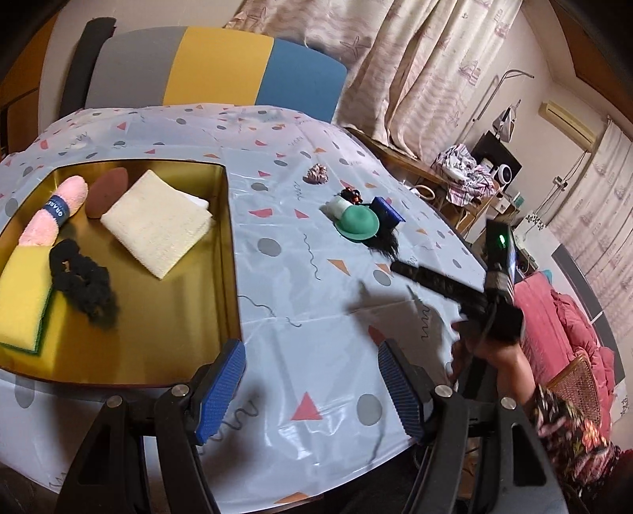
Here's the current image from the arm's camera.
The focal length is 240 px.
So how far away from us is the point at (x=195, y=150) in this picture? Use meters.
0.408 m
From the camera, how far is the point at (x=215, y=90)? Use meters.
0.694 m
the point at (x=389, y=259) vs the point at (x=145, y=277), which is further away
The point at (x=389, y=259)
